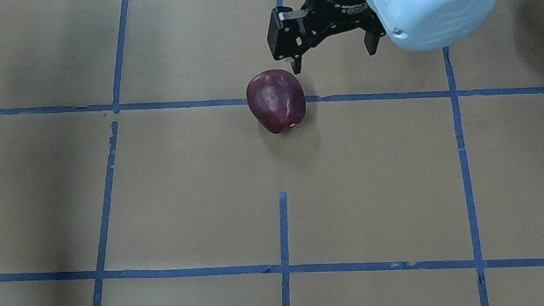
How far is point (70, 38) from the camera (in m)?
0.948
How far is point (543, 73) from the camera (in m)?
0.879
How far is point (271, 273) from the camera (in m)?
0.783
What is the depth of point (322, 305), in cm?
76.4
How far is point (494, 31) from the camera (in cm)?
90.9
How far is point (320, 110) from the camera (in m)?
0.871
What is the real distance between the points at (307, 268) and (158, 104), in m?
0.319
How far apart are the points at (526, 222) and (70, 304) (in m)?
0.596
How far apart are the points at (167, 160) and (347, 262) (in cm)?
28.3
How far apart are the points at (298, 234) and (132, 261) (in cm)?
21.9
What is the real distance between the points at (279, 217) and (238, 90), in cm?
19.6
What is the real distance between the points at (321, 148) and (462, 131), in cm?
19.8
